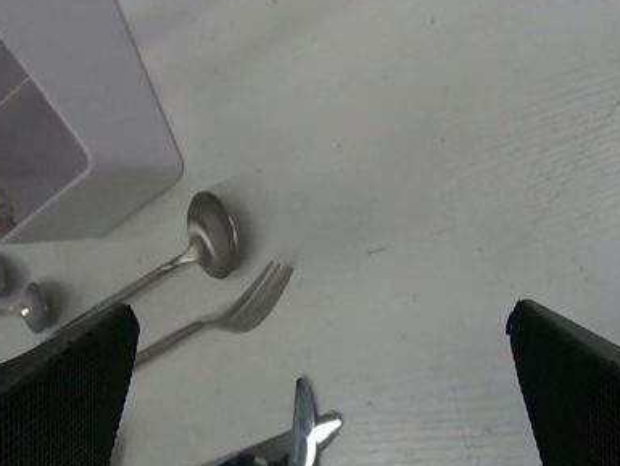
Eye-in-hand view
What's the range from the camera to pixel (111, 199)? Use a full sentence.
From where the picture was taken, pixel (111, 199) is about 14.1 in away.
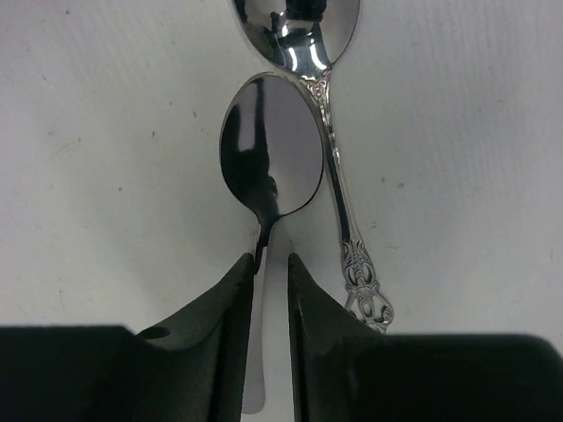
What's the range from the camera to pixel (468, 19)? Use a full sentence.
From where the picture was taken, pixel (468, 19) is about 4.1 in away.
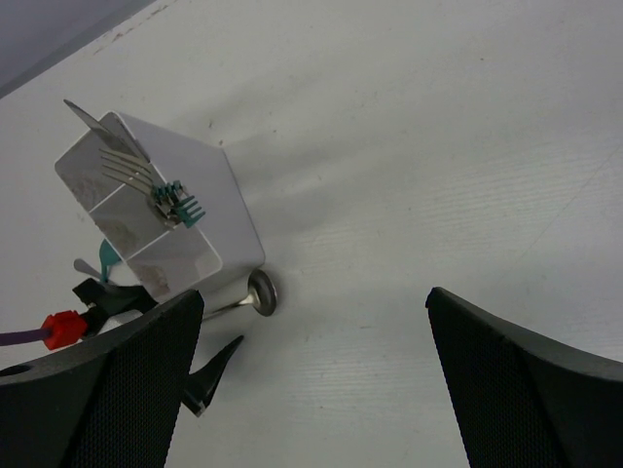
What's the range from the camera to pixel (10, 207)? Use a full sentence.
From where the picture was taken, pixel (10, 207) is about 24.5 in away.
